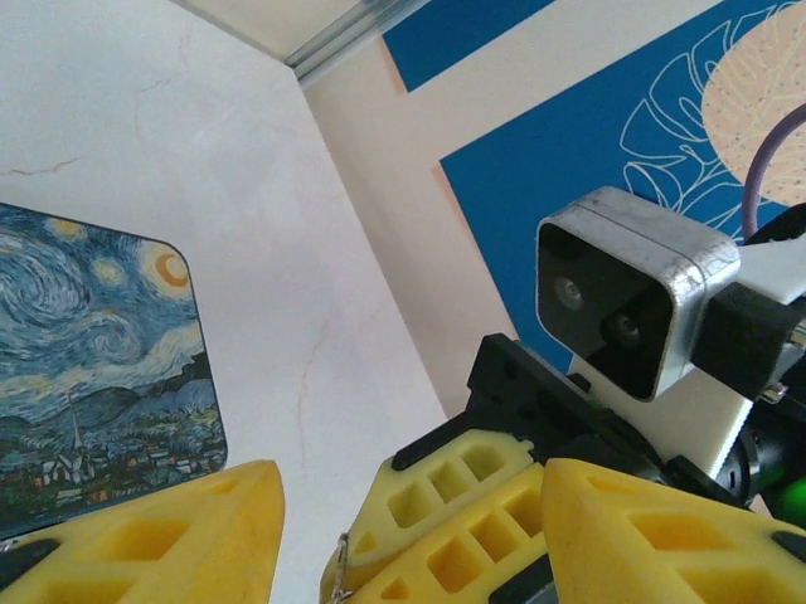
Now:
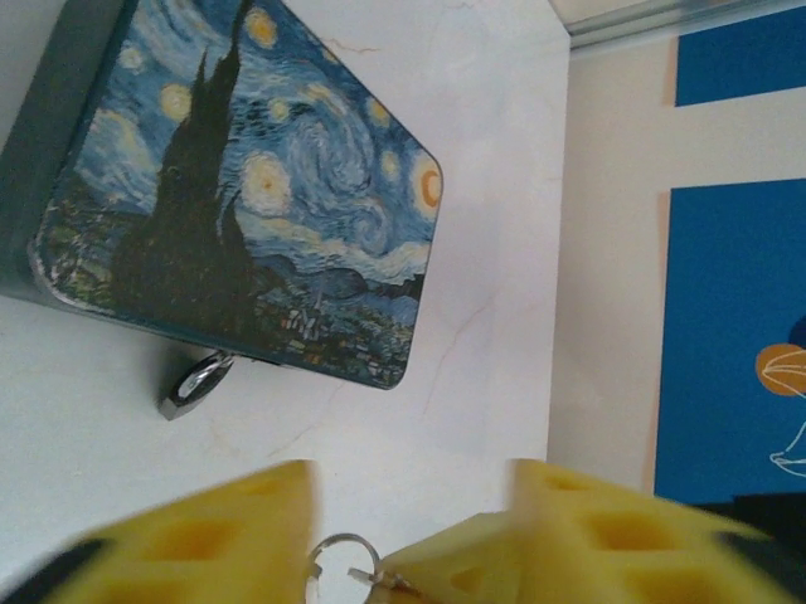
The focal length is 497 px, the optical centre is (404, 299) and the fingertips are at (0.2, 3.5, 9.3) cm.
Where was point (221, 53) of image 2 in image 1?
out of view
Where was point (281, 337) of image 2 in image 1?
[42, 497]
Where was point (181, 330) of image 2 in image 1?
out of view
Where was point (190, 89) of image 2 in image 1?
out of view
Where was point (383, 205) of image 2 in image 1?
[119, 311]
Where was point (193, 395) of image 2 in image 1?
out of view
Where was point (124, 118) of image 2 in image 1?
out of view
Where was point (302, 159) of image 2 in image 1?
out of view
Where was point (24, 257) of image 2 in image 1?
out of view
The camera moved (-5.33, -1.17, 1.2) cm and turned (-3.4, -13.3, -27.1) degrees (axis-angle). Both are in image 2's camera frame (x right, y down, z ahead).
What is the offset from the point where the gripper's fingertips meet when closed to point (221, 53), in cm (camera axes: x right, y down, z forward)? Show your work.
Match in image 1: out of view, so can't triangulate
Depth by eye ≈ 16.3 cm
Right of the camera ≈ -6.1 cm
Down from the camera ≈ -8.2 cm
Offset = (right, down, depth) − fingertips = (-6.1, -8.2, 16.3) − (0.2, 3.5, 9.3) = (-6.3, -11.7, 7.0) cm
Is that point where the fingertips would close? no
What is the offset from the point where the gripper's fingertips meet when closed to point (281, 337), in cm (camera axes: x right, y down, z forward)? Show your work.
Match in image 1: (42, 497)
Lens distortion: small
With the camera's turn undone = (42, 497) rotated by (3.4, 13.3, 27.1) degrees = (161, 307)
Parallax in x = 161 − 281 = -120 px
Pixels from centre = 161 − 404 = -243 px
Depth = (focal length × move right − pixels from centre × move ahead) / parallax = (497 × (-5.33) − (-243) × 1.2) / (-120) = (-2649.01 − (-291.6)) / (-120) = -2357.41 / (-120) = 19.6 cm
Right of the camera = (x − centre x) × depth / focal length = (281 − 404) × 19.6 / 497 = -4.9 cm
Down from the camera = (y − centre y) × depth / focal length = (337 − 299) × 19.6 / 497 = 1.5 cm
Offset = (right, down, depth) − fingertips = (-4.9, 1.5, 19.6) − (0.2, 3.5, 9.3) = (-5.1, -2.0, 10.3) cm
Is that point where the fingertips would close? no
